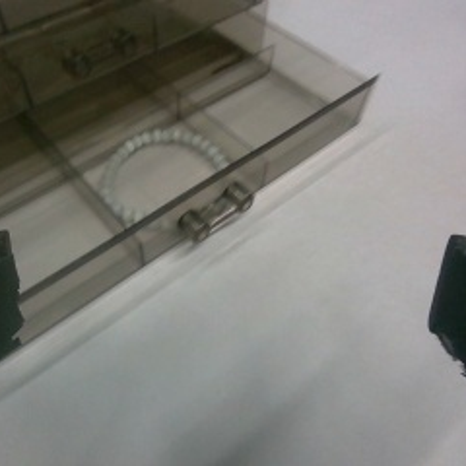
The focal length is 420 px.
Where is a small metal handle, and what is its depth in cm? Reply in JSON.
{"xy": [200, 222], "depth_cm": 17.6}
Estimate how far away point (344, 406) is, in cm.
14.8
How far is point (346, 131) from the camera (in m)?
0.232
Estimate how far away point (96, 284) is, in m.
0.168
